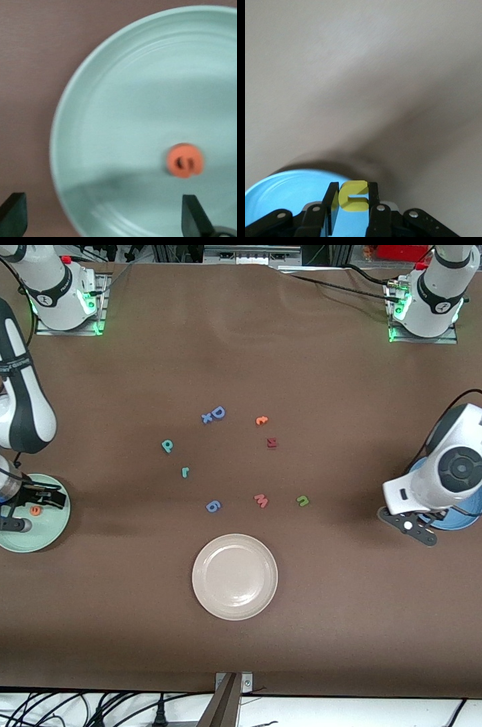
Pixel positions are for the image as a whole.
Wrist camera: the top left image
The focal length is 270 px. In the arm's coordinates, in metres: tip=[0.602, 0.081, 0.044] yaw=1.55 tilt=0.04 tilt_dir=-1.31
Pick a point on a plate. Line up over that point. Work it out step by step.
Plate: at (178, 75)
Spot straight below the gripper: (111, 174)
Error right in the picture ≈ 0.049 m
Error up in the picture ≈ 0.075 m
Picture right, in the arm's axes = (cos(yaw), sin(yaw)) = (cos(1.55), sin(1.55)) = (0.021, 1.000)
Picture up, in the arm's axes = (-sin(yaw), cos(yaw)) = (-1.000, 0.021)
Move = error right × picture right + error up × picture up = 0.049 × (0.021, 1.000) + 0.075 × (-1.000, 0.021) = (-0.074, 0.051) m
Goal = tip + move = (0.602, 0.081) + (-0.074, 0.051) = (0.528, 0.132) m
Distance to move = √((-0.074)² + 0.051²) = 0.090 m
Lined up to begin with (within 0.02 m)? 0.090 ≥ 0.02, so no
